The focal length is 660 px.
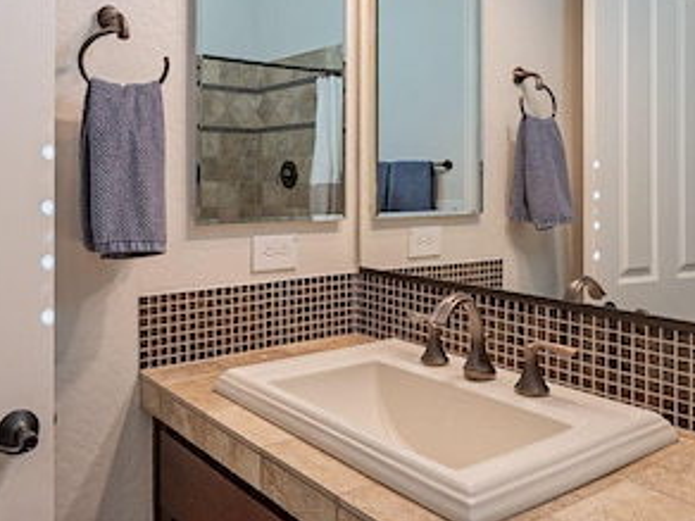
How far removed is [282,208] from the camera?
1548mm

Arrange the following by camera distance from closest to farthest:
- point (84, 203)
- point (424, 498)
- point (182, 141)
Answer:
point (424, 498)
point (84, 203)
point (182, 141)

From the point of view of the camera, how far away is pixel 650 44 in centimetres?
120

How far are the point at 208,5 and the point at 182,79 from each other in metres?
0.17

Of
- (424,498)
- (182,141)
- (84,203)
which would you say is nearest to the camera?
(424,498)

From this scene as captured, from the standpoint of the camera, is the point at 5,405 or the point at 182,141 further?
the point at 182,141

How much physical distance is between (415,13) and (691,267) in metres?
0.81

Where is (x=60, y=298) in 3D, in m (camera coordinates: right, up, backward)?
(-0.56, -0.07, -1.24)

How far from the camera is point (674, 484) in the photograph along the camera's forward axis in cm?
100

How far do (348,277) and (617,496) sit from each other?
0.88 m

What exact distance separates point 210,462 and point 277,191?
24.3 inches

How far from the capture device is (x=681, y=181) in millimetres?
1200

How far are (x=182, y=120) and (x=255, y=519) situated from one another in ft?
2.57

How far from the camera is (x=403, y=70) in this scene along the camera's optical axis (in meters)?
1.61

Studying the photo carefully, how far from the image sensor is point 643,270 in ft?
4.10

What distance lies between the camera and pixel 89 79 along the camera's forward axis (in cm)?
116

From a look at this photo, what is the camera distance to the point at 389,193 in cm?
166

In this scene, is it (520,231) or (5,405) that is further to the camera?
(520,231)

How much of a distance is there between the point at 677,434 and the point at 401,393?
0.46 meters

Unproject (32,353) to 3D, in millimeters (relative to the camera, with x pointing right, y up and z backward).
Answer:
(-511, -148, -1031)

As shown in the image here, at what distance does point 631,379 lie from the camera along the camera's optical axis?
1238 millimetres

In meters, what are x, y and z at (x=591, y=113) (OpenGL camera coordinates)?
(0.44, 0.28, -1.29)

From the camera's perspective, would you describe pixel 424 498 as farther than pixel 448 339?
No
